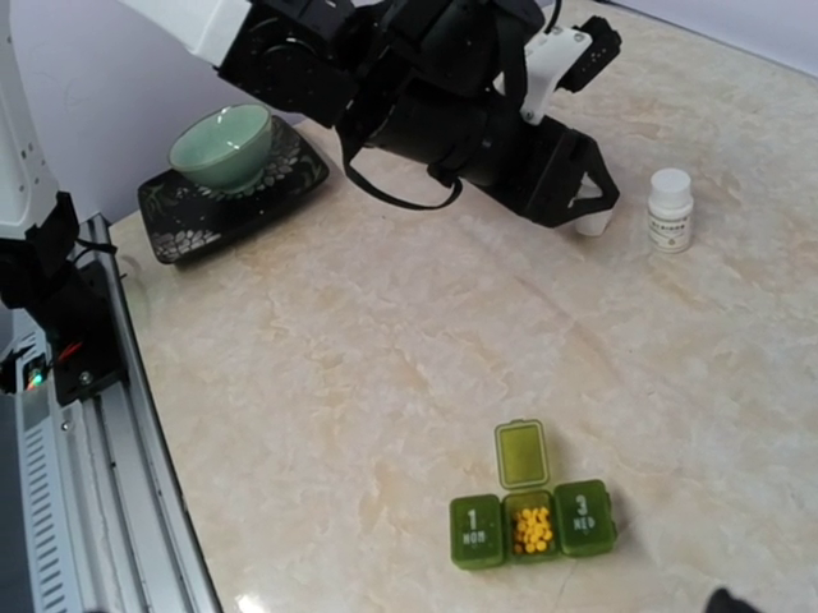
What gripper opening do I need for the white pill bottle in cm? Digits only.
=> 3.2
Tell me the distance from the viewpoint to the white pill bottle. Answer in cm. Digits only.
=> 44.6
